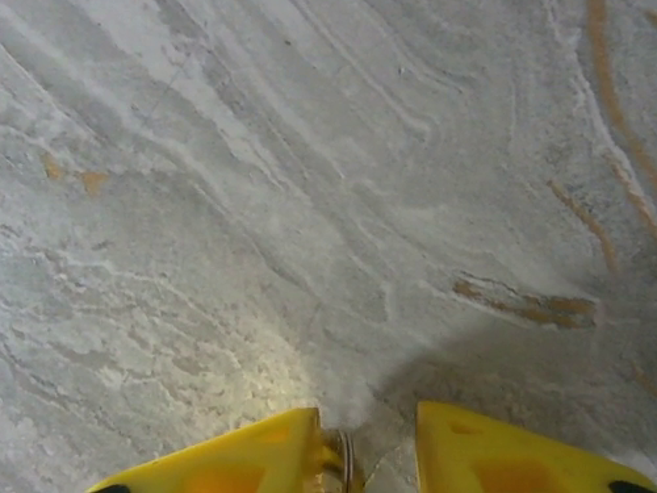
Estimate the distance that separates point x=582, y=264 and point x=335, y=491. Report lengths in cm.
6.2cm
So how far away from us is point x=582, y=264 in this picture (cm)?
8.1cm
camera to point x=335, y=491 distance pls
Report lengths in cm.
9.8cm
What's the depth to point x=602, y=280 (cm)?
8.1cm
